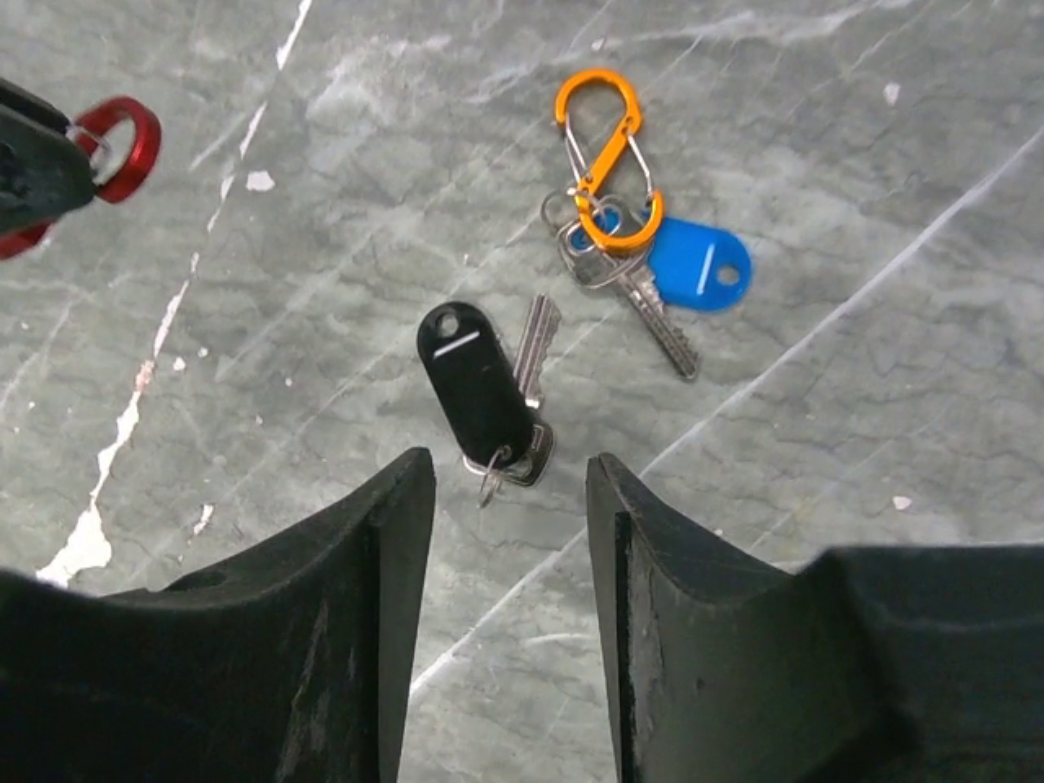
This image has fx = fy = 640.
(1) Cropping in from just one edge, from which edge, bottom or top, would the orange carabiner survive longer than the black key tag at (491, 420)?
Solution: bottom
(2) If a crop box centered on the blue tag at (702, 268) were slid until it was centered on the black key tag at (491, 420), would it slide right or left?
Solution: left
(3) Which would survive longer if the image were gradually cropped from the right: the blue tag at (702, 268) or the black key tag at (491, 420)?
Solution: the black key tag
